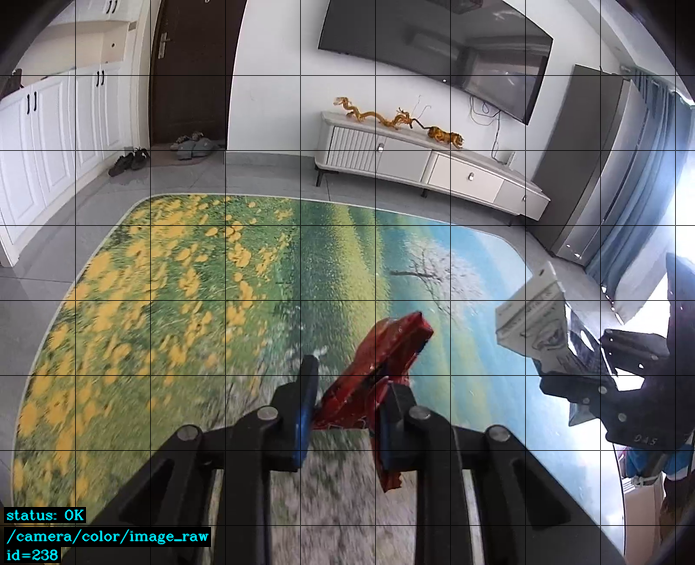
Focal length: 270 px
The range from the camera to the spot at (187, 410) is 13.2 centimetres.
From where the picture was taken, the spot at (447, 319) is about 23.0 centimetres away.
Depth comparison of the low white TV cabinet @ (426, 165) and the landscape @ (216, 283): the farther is the low white TV cabinet.
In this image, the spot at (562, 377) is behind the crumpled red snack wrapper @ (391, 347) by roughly 3.0 centimetres.
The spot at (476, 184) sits 149.2 centimetres from the camera.
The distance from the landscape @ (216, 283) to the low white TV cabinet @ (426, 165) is 151.5 centimetres.
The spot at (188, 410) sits 13.2 centimetres from the camera.
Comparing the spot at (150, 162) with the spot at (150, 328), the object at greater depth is the spot at (150, 162).
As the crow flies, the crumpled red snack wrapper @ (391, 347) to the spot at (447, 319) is 15.5 centimetres.
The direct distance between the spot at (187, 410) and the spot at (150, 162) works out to 216.5 centimetres.
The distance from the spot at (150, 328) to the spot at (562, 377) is 29.5 centimetres.
